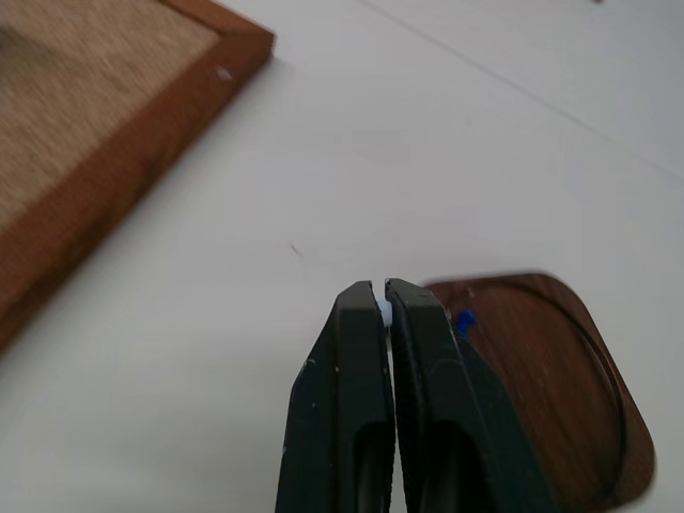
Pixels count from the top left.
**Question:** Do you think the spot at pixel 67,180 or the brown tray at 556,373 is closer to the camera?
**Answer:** spot at pixel 67,180

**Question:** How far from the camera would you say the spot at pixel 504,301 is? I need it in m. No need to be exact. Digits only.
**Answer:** 0.17

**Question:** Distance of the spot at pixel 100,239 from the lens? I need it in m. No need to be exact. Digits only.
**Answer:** 0.14

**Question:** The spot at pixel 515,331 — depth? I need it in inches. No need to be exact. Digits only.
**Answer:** 7

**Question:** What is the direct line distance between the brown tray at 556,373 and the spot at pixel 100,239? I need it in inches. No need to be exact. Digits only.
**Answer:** 7

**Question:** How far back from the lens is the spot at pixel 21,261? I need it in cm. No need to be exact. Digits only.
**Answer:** 12

